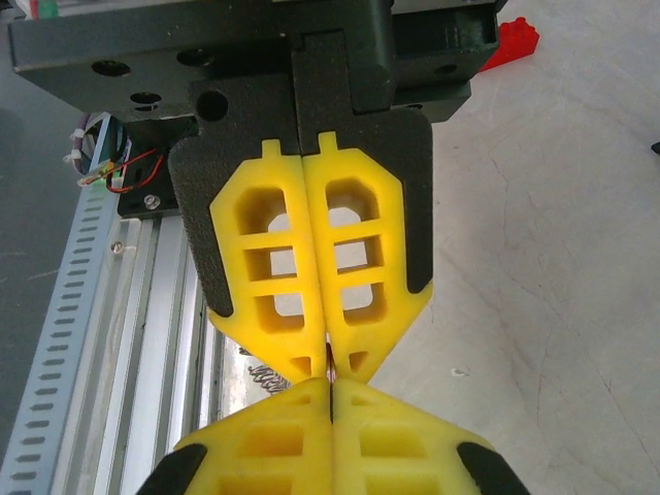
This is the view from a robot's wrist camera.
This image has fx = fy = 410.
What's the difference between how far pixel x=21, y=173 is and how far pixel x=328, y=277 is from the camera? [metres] About 0.322 m.
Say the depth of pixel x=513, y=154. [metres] About 0.345 m.
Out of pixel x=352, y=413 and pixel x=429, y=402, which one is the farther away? Pixel x=429, y=402.
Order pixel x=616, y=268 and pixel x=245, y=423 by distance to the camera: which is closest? Pixel x=245, y=423.
